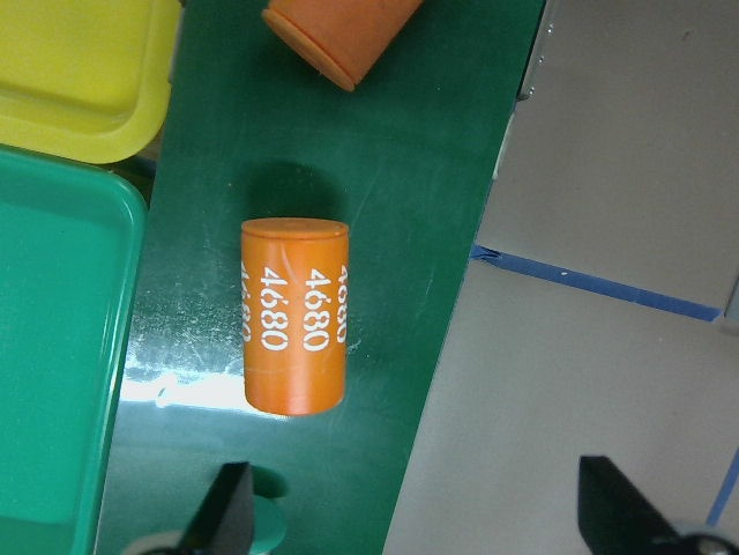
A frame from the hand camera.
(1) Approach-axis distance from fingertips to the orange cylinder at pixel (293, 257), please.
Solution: 1.7 in
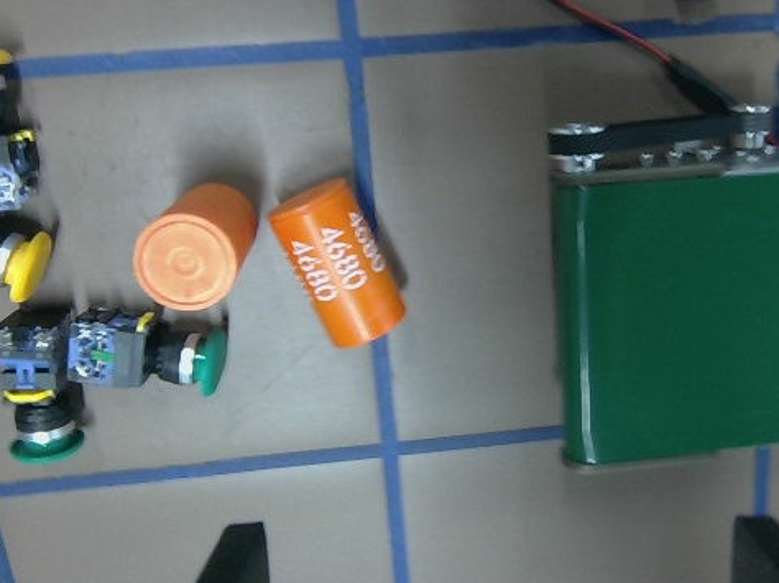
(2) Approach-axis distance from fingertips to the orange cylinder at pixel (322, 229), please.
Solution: 8.9 in
